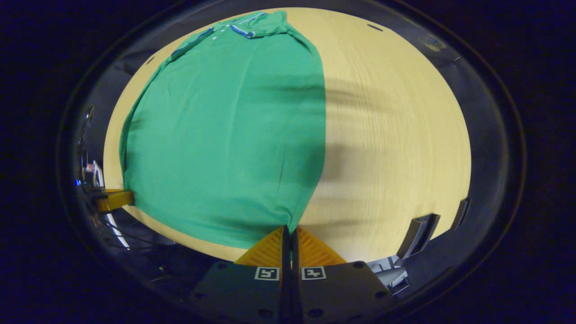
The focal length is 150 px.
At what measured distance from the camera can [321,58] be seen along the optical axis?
13.0cm

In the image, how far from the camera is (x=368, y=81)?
0.412ft

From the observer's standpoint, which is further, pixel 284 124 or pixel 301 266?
pixel 284 124

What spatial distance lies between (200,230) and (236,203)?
0.232 feet

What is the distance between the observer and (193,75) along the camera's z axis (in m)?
0.14

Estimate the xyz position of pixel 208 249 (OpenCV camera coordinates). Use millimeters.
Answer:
(-104, 122, 134)

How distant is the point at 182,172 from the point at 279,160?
4.55 inches

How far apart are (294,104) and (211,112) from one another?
9.1cm

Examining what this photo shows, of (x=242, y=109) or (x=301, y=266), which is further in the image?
(x=242, y=109)

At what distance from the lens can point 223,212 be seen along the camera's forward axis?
5.10 inches

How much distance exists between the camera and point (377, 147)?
12.3cm

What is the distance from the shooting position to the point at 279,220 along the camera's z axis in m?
0.13

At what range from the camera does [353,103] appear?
12.6cm

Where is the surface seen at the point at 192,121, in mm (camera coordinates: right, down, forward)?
(-113, -60, 134)

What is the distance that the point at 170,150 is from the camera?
0.14 meters

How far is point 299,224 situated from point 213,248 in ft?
0.38

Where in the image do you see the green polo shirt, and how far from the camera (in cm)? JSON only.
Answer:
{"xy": [225, 135], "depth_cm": 13.1}

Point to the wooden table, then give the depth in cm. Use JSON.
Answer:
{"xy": [396, 135], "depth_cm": 12.2}
